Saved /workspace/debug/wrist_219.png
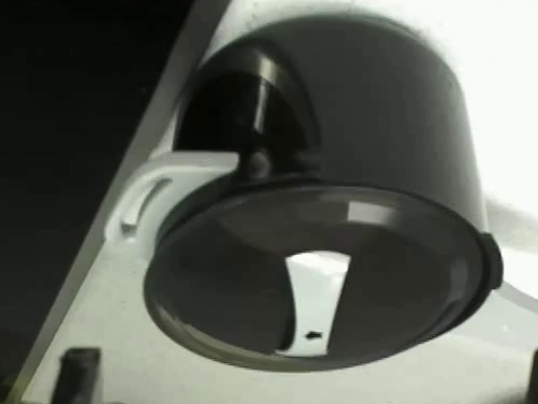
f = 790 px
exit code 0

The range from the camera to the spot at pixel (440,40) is 29.6 centimeters.
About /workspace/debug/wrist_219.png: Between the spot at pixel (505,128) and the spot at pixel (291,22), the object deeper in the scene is the spot at pixel (505,128).
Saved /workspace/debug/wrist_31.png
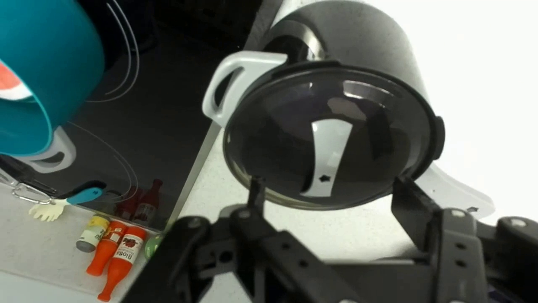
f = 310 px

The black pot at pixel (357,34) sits 14.5 centimeters from the camera.
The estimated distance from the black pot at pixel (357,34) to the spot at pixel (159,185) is 32.6 centimeters.
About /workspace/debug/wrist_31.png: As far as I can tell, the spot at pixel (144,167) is 36.7 centimeters from the camera.
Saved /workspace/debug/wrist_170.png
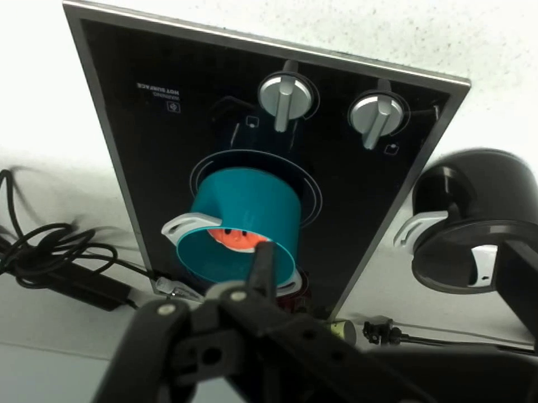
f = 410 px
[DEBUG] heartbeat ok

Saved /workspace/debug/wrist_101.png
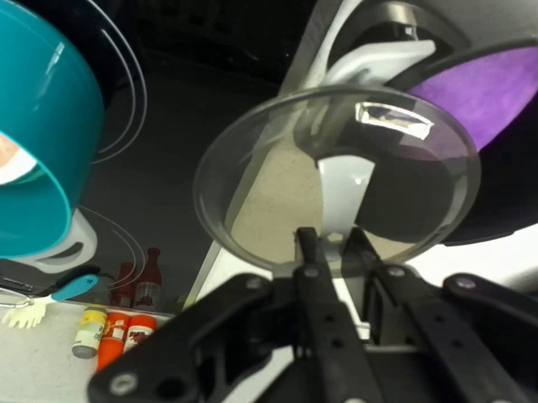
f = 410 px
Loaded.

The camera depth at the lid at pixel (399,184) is 15.5 centimeters.
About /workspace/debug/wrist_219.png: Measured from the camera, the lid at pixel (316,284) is 25.1 centimeters away.
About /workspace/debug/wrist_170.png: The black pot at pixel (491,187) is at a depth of 31.2 centimeters.
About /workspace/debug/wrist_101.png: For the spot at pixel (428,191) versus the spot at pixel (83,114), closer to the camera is the spot at pixel (428,191).
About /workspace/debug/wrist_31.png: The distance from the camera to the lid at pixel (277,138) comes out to 15.3 centimeters.
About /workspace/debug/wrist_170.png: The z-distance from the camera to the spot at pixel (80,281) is 66.6 centimeters.
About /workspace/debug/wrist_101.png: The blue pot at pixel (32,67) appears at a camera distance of 17.0 centimeters.
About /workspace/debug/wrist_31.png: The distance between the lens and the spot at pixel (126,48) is 24.1 centimeters.
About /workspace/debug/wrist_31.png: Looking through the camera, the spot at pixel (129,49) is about 24.0 centimeters away.
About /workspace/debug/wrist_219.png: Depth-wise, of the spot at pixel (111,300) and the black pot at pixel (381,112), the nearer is the black pot at pixel (381,112).
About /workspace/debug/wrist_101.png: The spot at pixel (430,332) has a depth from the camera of 9.3 centimeters.
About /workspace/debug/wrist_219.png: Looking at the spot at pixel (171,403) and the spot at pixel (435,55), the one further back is the spot at pixel (171,403).
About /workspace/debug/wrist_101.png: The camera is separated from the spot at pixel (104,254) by 38.5 centimeters.
